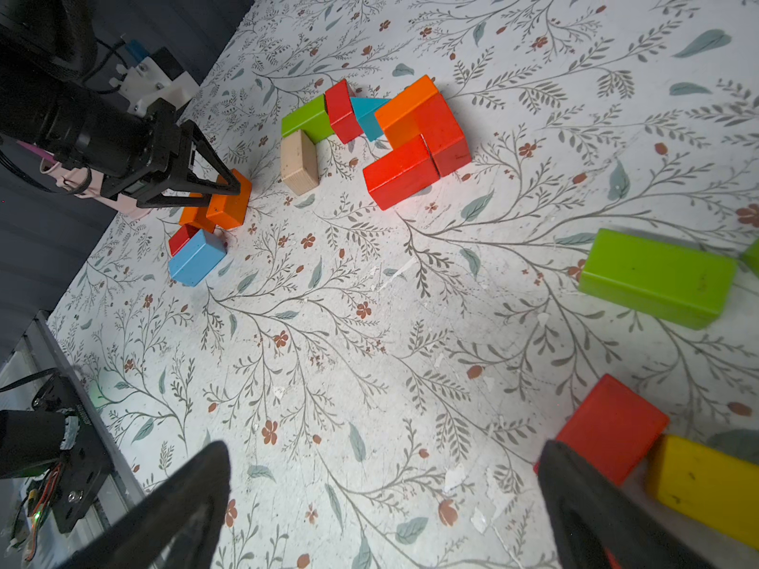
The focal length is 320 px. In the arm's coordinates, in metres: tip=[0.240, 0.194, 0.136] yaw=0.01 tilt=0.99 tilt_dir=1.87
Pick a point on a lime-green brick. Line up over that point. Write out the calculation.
Lime-green brick: pixel (668, 281)
Going straight down, the gripper lands at: (475, 457)
Offset right in the picture ~ 0.114 m
Offset up in the picture ~ 0.077 m
Picture right, in the arm's axes = (cos(yaw), sin(yaw)) = (cos(0.01), sin(0.01)) = (1.000, 0.010)
Picture up, in the arm's axes = (-sin(yaw), cos(yaw)) = (-0.010, 1.000)
Move = offset right * picture right + offset up * picture up = 0.114 * (1.000, 0.010) + 0.077 * (-0.010, 1.000) = (0.113, 0.078) m
Goal = tip + move = (0.240, 0.194) + (0.113, 0.078) = (0.353, 0.272) m
Distance to move = sqrt(0.113**2 + 0.078**2) = 0.137 m
Lined up to begin with (within 0.02 m)? 0.137 >= 0.02, so no
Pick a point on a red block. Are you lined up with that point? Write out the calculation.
Red block: pixel (402, 172)
Going straight down, the gripper lands at: (475, 457)
Offset right in the picture ~ -0.031 m
Offset up in the picture ~ 0.198 m
Picture right, in the arm's axes = (cos(yaw), sin(yaw)) = (cos(0.01), sin(0.01)) = (1.000, 0.010)
Picture up, in the arm's axes = (-sin(yaw), cos(yaw)) = (-0.010, 1.000)
Move = offset right * picture right + offset up * picture up = -0.031 * (1.000, 0.010) + 0.198 * (-0.010, 1.000) = (-0.033, 0.198) m
Goal = tip + move = (0.240, 0.194) + (-0.033, 0.198) = (0.207, 0.392) m
Distance to move = sqrt((-0.033)**2 + 0.198**2) = 0.201 m
Lined up (within 0.02 m)? 0.201 >= 0.02, so no
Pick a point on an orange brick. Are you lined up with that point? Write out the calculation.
Orange brick: pixel (228, 206)
Going straight down, the gripper lands at: (475, 457)
Offset right in the picture ~ -0.254 m
Offset up in the picture ~ 0.243 m
Picture right, in the arm's axes = (cos(yaw), sin(yaw)) = (cos(0.01), sin(0.01)) = (1.000, 0.010)
Picture up, in the arm's axes = (-sin(yaw), cos(yaw)) = (-0.010, 1.000)
Move = offset right * picture right + offset up * picture up = -0.254 * (1.000, 0.010) + 0.243 * (-0.010, 1.000) = (-0.256, 0.240) m
Goal = tip + move = (0.240, 0.194) + (-0.256, 0.240) = (-0.016, 0.434) m
Distance to move = sqrt((-0.256)**2 + 0.240**2) = 0.351 m
Lined up (within 0.02 m)? 0.351 >= 0.02, so no
